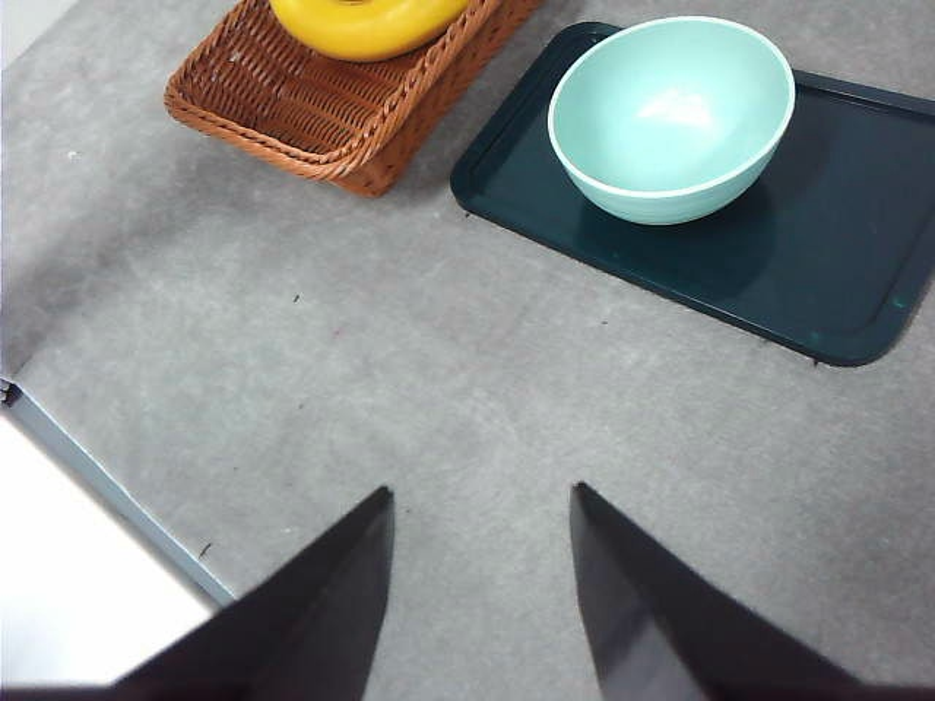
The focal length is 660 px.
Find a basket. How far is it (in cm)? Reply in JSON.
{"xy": [342, 123], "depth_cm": 47.0}
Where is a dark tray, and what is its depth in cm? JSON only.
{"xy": [815, 263], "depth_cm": 33.4}
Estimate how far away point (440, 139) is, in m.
0.45
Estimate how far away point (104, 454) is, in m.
0.41
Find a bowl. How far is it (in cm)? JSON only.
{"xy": [669, 116], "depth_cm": 38.6}
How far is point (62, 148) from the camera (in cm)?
57.0
